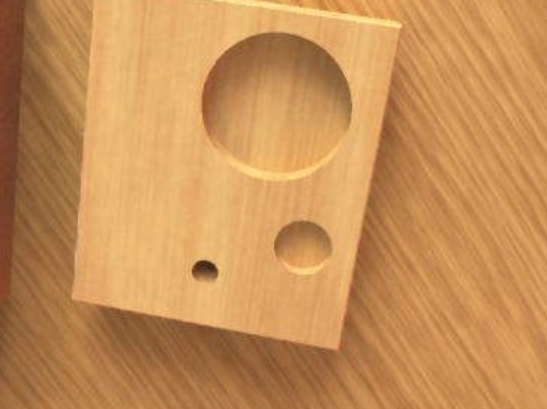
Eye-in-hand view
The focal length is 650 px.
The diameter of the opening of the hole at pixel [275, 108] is 1.4 inches.
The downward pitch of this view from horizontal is 70 degrees.
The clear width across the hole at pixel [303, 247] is 0.6 inches.
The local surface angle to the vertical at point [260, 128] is 90 degrees.
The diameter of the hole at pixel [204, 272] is 0.3 inches.
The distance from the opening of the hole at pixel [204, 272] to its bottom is 0.4 inches.
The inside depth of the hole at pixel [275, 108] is 0.3 inches.
